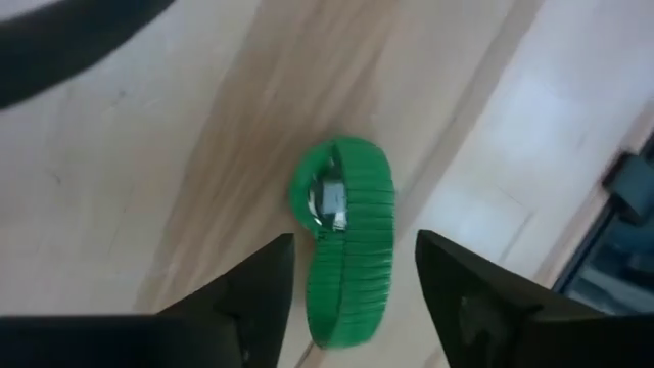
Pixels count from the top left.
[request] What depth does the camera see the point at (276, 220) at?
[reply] 13.5 centimetres.
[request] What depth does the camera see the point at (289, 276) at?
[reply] 9.4 centimetres.
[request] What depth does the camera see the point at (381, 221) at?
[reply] 10.9 centimetres.
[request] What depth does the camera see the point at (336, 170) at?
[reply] 11.7 centimetres.
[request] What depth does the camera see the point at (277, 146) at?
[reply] 12.7 centimetres.
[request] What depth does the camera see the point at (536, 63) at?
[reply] 15.9 centimetres.
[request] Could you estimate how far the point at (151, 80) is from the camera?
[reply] 10.6 centimetres.
